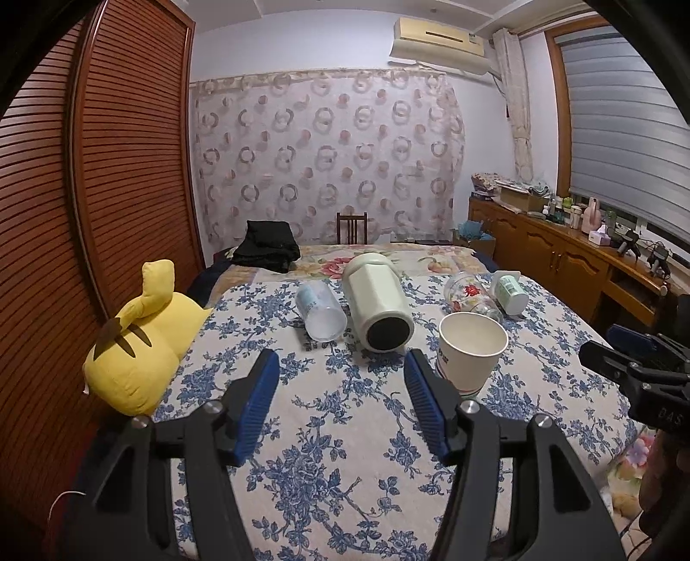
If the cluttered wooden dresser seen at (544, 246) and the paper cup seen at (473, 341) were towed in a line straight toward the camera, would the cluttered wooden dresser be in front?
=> no
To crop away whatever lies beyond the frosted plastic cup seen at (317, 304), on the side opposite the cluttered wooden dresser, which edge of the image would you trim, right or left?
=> left
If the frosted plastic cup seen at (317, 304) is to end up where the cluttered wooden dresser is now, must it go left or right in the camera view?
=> right
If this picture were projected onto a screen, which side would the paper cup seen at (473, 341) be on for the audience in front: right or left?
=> right
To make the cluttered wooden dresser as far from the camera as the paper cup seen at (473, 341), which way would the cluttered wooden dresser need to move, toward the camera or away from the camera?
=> toward the camera
